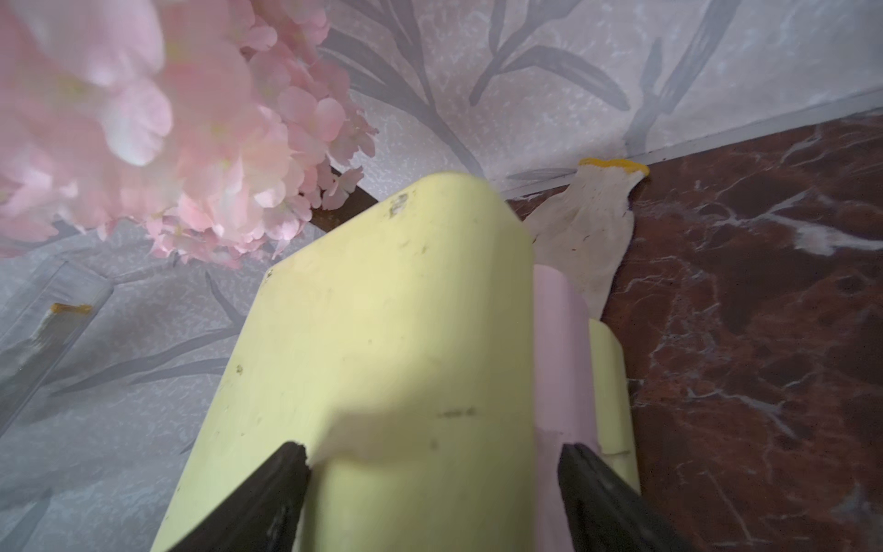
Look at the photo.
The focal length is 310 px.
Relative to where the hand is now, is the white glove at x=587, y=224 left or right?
Right.

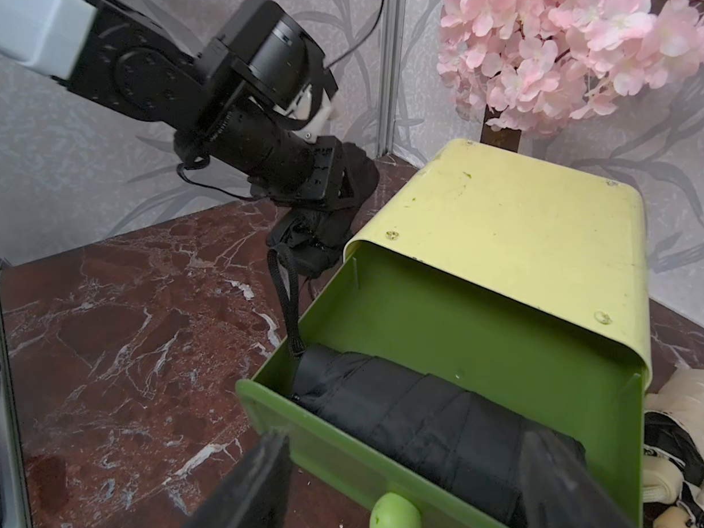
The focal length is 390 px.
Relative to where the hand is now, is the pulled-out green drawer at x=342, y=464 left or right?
Left.

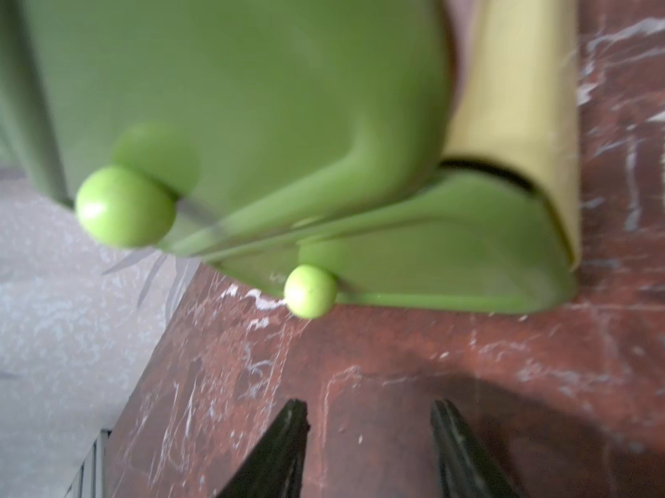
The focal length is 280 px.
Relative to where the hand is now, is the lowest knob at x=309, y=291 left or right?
Left.

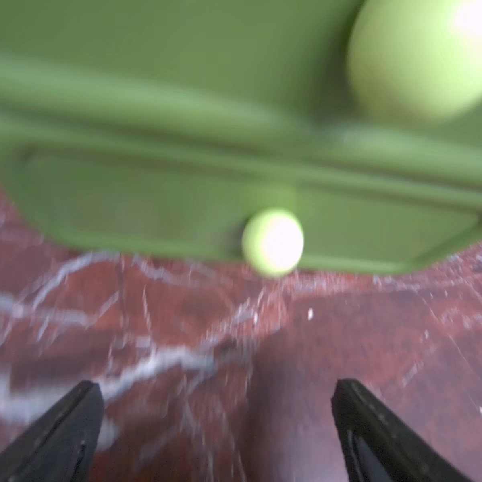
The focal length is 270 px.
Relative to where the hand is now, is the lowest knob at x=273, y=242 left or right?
Right.

